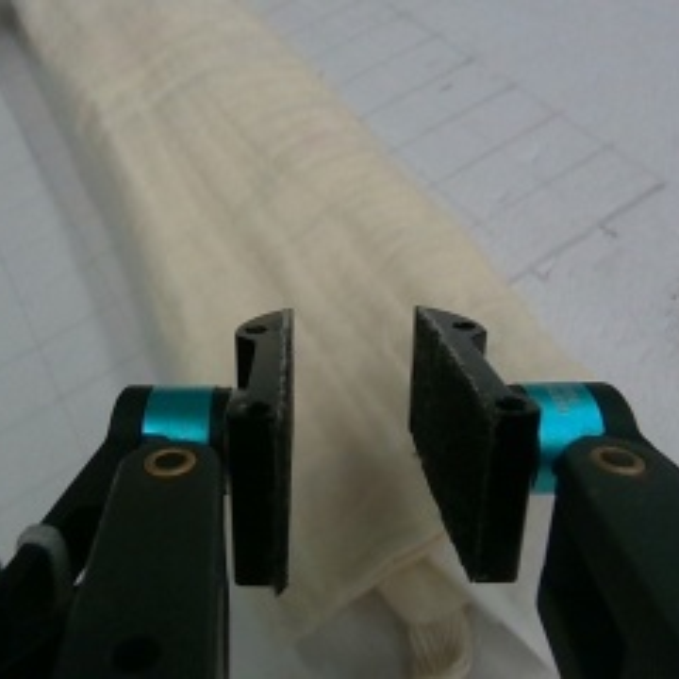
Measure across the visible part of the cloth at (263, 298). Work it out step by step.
Real size ~ 8.0 cm
Edge pixels: (162, 341), (451, 219)
Size in pixels = sqrt((451 - 162)**2 + (341 - 219)**2) = 314 px
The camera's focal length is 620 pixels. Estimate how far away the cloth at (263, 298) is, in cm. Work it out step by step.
Distance = focal length * real size / size in pixels = 620 * 8.0 / 314 = 15.8 cm
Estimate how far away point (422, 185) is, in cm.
17.9
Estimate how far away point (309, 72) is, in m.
0.205
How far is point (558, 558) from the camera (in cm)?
6.6
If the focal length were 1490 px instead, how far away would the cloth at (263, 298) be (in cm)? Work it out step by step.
Distance = focal length * real size / size in pixels = 1490 * 8.0 / 314 = 38.0 cm
